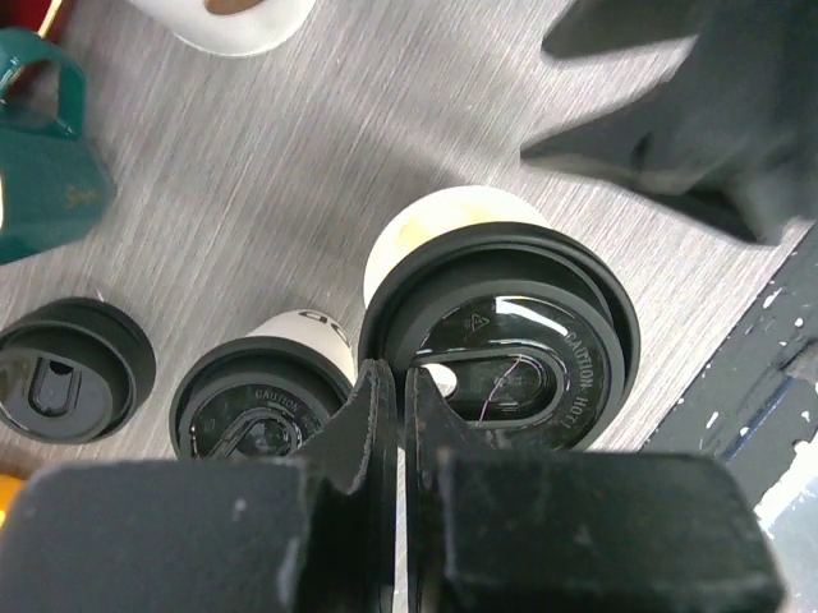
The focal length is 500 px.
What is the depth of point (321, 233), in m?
0.32
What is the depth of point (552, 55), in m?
0.17
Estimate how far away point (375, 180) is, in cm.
31.1
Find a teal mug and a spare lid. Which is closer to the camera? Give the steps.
Teal mug: pixel (37, 153), depth ≈ 22.7 cm
Spare lid: pixel (65, 372), depth ≈ 29.1 cm
Comparison: 22.7 < 29.1
Answer: teal mug
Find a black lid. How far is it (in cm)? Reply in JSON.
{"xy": [511, 346], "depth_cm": 14.2}
